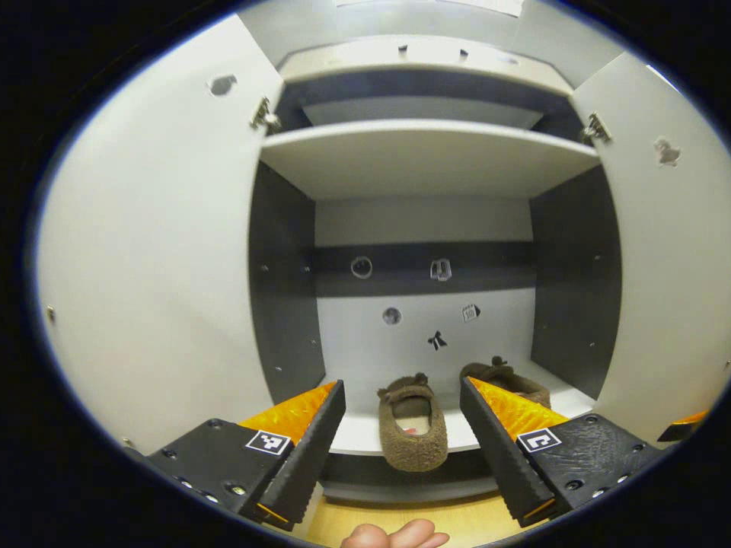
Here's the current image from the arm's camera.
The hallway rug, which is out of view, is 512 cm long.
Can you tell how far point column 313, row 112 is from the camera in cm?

Somewhere near 36.2 centimetres.

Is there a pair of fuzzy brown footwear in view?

Yes, there is.

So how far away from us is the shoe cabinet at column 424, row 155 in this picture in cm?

Somewhere near 30.2 centimetres.

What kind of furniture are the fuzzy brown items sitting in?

Cabinet

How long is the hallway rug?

The hallway rug is 512 cm long.

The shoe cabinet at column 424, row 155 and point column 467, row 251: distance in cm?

That's roughly 24.2 centimetres.

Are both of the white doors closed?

No, they're open.

